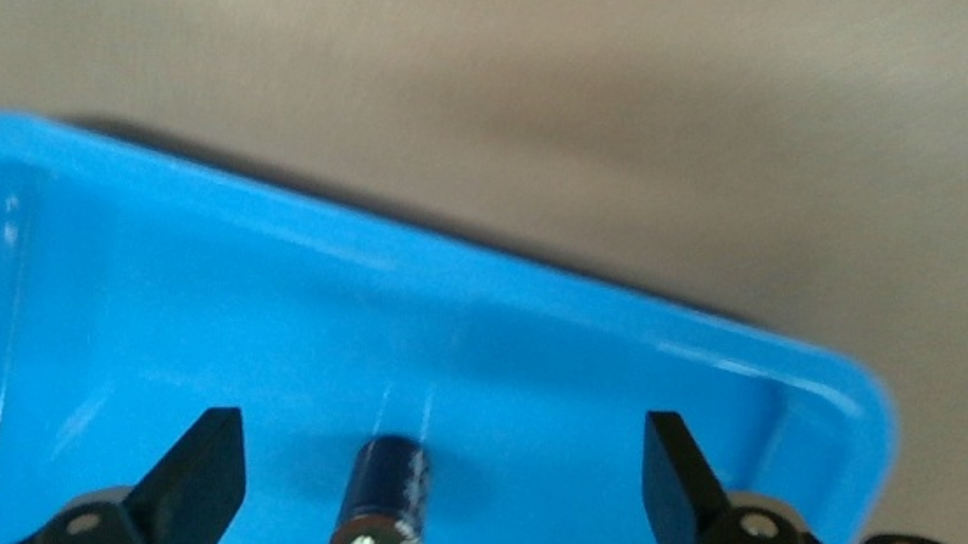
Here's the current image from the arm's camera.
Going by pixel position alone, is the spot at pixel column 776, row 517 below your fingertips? yes
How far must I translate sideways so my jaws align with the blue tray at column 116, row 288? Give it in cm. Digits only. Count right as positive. -12.5
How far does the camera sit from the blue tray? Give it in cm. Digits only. 24.8
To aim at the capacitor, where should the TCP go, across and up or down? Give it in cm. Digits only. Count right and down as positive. -2.5, 5.3
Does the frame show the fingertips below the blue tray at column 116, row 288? yes
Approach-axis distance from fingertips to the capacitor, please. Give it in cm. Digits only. 4.9
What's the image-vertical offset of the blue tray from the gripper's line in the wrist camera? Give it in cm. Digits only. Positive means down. -1.9
